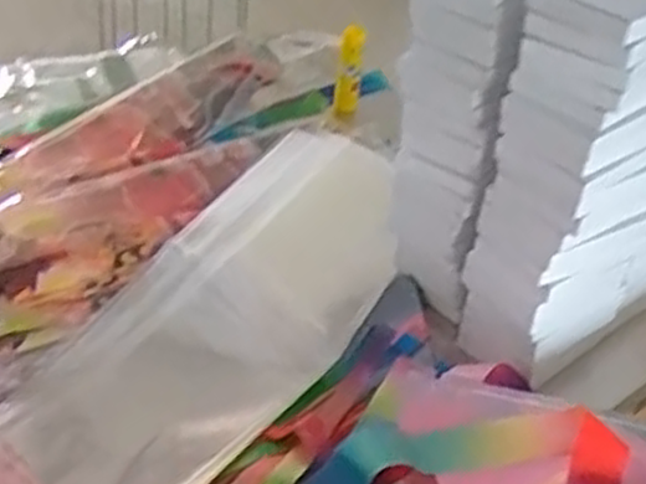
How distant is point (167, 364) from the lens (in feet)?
2.549

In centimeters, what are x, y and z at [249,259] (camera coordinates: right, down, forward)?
(-7.2, 1.8, 88.4)

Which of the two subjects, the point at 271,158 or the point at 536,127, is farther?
the point at 271,158

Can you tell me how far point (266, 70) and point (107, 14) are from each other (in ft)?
2.397

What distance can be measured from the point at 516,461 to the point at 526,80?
0.949ft

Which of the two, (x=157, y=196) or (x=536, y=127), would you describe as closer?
(x=536, y=127)

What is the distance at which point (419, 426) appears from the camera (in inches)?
27.45

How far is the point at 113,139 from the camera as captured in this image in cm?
100.9

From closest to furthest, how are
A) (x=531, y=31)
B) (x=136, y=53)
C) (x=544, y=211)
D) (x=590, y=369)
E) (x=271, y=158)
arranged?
(x=531, y=31) → (x=544, y=211) → (x=590, y=369) → (x=271, y=158) → (x=136, y=53)

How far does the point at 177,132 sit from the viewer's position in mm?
1047

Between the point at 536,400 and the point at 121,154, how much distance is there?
1.709ft

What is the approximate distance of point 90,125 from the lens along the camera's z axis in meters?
1.041

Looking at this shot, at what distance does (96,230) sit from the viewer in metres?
0.830

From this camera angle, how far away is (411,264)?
87.8cm

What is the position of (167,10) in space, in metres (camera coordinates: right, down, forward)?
(-0.306, -0.455, 1.776)

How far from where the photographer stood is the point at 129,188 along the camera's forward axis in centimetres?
91.2

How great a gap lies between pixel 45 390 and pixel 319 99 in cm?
60.9

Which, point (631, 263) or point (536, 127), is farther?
point (631, 263)

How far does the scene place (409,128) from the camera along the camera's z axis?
0.804 meters

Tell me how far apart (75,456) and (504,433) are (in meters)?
0.332

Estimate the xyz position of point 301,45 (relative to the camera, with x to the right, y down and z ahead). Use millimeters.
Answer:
(-31, -284, 1302)

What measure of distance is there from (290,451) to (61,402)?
0.619 ft

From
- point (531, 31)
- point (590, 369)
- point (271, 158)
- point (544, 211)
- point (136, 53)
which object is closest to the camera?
point (531, 31)
